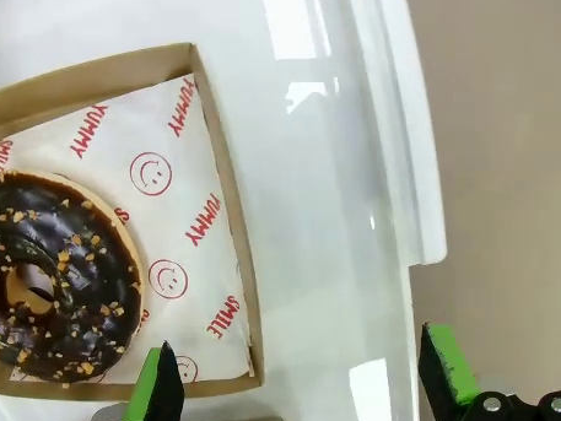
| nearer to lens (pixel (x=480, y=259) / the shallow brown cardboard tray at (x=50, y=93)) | shallow brown cardboard tray at (x=50, y=93) |
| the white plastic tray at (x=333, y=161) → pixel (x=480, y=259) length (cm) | 8.7 |
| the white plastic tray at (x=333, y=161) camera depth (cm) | 17.1 |
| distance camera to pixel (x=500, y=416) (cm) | 8.4 |
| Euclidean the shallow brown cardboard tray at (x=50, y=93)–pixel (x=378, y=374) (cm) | 19.0 |
